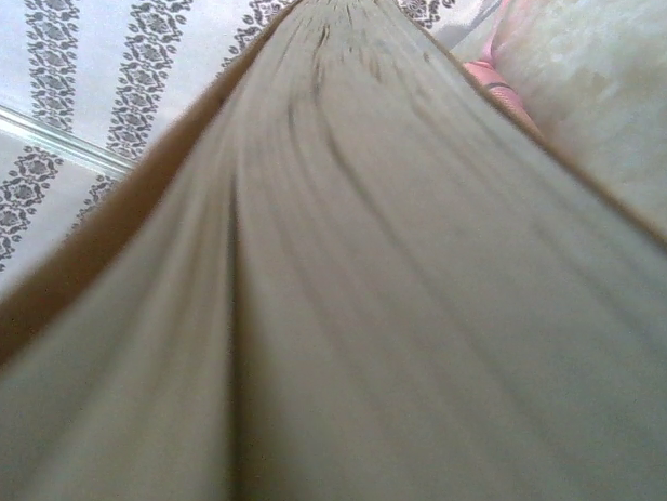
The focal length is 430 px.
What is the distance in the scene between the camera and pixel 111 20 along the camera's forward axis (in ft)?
1.989

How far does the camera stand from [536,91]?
37.5 cm

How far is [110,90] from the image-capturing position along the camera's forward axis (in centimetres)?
73.5

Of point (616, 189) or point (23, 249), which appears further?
point (23, 249)

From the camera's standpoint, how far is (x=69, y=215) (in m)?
0.836

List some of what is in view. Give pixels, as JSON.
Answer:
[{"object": "book", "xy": [363, 259]}]

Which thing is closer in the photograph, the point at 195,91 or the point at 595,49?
the point at 595,49

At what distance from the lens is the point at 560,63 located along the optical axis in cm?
36.3

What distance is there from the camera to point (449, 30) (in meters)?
0.530

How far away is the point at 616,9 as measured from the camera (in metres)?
0.332

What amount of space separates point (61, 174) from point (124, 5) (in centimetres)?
41.7

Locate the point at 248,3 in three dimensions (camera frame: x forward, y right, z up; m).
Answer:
(0.549, -0.111, 0.320)

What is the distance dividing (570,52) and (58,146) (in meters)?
0.906

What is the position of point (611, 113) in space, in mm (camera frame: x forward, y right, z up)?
(301, 198, 98)

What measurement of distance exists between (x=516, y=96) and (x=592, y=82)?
3.01 inches

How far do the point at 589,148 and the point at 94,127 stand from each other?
0.857m

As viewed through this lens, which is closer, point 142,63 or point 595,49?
point 595,49

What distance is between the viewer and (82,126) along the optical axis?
32.76 inches
